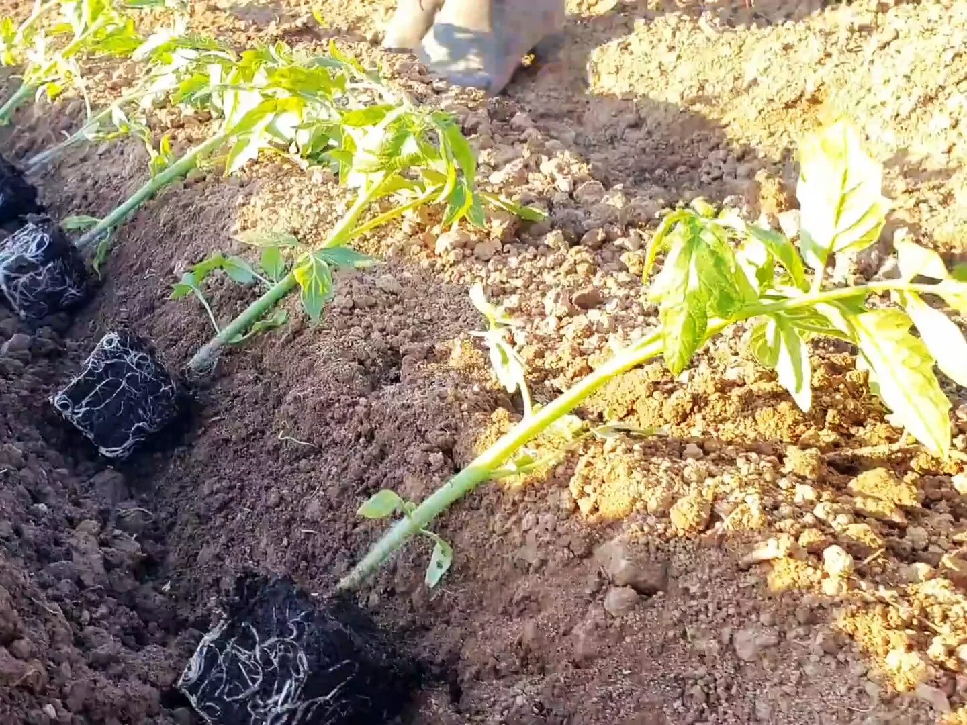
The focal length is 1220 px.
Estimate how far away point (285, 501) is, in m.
0.53
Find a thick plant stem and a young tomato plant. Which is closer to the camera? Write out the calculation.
Thick plant stem: pixel (498, 458), depth ≈ 44.4 cm
Young tomato plant: pixel (375, 176), depth ≈ 56.9 cm
Compare the depths: 44.4 < 56.9
Closer: thick plant stem
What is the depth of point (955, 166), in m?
0.66
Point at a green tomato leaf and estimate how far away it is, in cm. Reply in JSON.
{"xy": [838, 194], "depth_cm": 37.3}
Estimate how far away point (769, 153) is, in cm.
75.5
